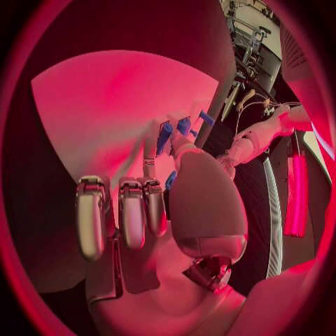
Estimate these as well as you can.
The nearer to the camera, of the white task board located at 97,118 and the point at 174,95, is the white task board located at 97,118.
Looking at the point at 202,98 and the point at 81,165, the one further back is the point at 202,98.
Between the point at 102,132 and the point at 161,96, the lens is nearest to the point at 102,132.
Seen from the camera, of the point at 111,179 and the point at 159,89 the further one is the point at 111,179.
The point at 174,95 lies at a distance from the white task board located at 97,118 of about 10.7 cm.
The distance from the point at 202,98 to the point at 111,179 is 24.2 cm.
